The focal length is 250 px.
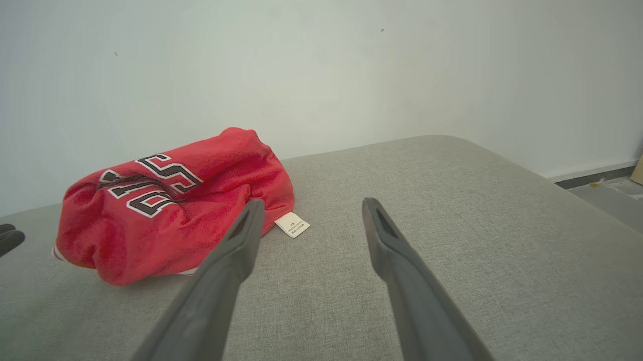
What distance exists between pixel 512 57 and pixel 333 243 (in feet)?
2.282

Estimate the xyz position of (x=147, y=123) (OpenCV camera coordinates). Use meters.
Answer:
(-0.428, -0.188, 0.581)

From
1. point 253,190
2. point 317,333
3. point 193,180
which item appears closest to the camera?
point 317,333

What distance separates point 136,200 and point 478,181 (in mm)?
394

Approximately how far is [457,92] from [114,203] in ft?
2.376

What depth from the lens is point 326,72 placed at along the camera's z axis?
1.882 ft

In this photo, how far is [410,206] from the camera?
0.955 ft

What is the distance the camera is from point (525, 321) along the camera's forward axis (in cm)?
17.3

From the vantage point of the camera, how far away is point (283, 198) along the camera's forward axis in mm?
301

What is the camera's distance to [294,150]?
2.143ft

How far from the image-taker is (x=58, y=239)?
19.3 centimetres

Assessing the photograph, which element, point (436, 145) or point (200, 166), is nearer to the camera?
point (200, 166)

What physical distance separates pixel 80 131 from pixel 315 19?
62.1cm

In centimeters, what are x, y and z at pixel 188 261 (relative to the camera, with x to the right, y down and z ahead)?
(-12.0, 5.4, 21.3)

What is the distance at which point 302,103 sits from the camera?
0.600 metres

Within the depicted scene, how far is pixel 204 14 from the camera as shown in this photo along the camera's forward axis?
494 mm

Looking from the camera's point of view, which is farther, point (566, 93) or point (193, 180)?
point (566, 93)

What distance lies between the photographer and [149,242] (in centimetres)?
21.3

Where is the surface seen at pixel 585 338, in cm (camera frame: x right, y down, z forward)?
(17.8, 9.4, 15.6)

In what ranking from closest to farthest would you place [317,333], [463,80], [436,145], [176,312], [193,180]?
[176,312]
[317,333]
[193,180]
[436,145]
[463,80]

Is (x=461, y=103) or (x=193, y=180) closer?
(x=193, y=180)

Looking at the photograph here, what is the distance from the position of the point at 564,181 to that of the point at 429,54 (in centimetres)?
61.9

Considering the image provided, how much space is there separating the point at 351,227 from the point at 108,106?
657mm
